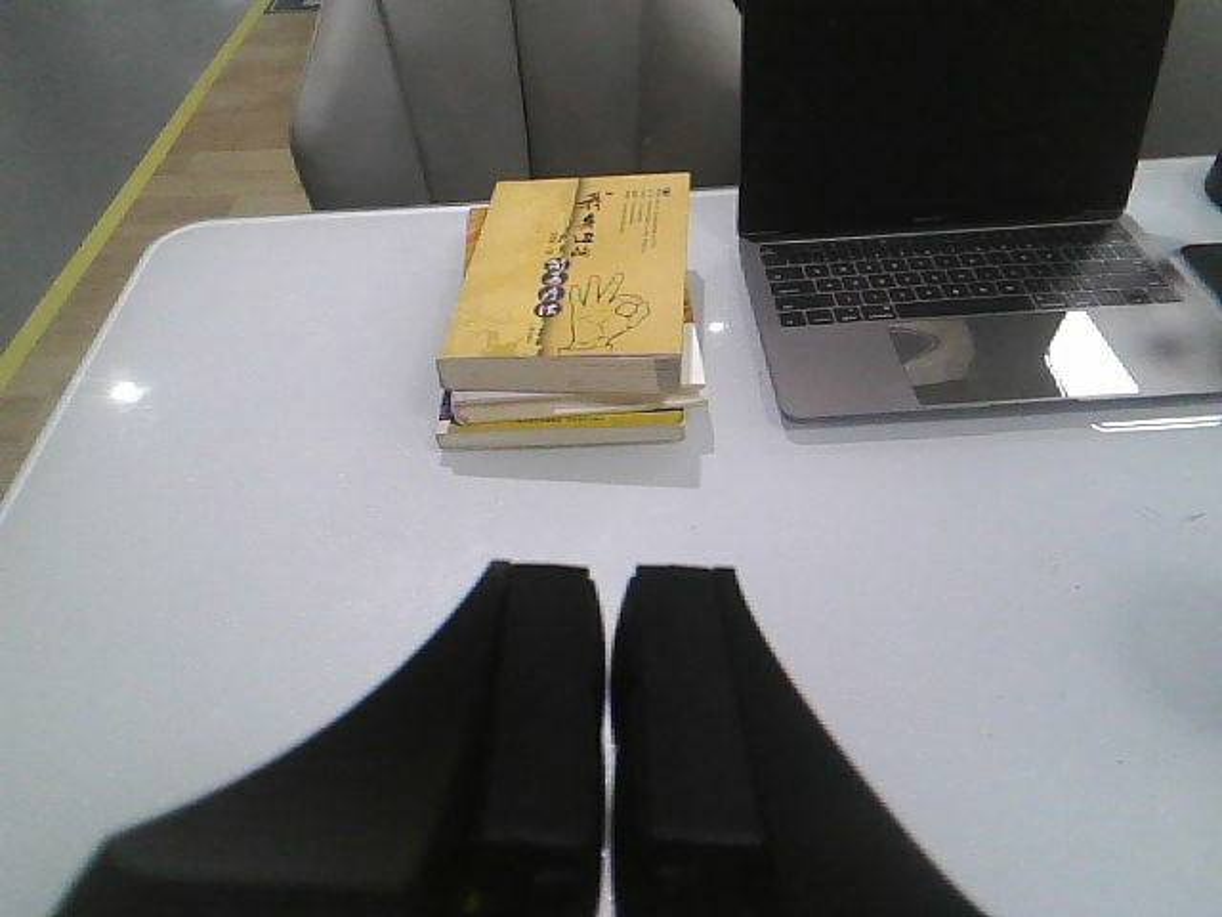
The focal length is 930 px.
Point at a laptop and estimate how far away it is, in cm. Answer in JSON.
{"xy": [948, 258], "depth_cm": 69.6}
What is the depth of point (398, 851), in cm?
5.9
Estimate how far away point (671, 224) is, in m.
0.638
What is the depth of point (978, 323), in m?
0.637
